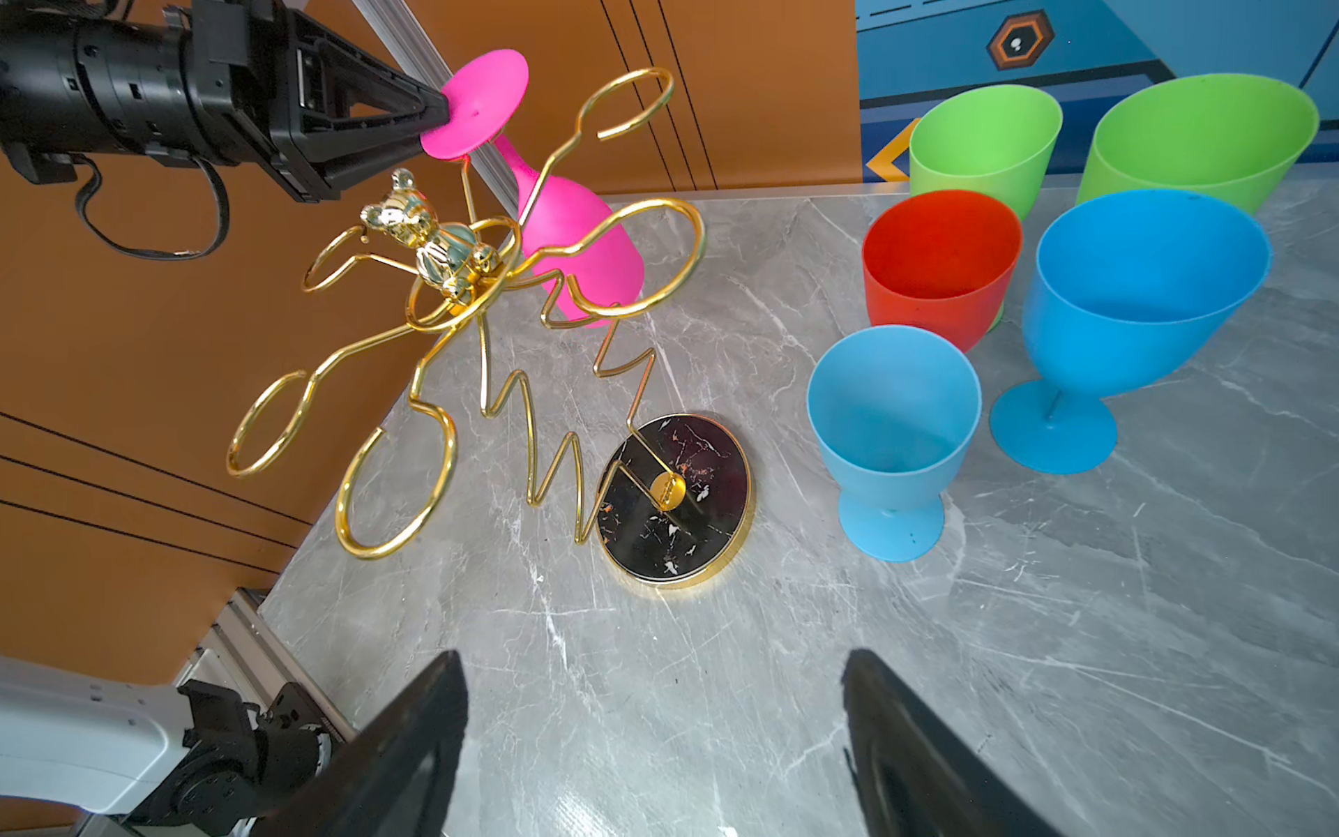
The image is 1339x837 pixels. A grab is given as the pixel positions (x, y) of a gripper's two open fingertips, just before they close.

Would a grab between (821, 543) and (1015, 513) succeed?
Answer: No

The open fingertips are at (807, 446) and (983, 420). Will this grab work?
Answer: Yes

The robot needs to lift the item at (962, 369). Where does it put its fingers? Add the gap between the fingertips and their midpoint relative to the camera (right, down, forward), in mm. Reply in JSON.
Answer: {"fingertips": [[812, 444], [976, 448]], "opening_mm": 90, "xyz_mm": [144, 24, 288]}

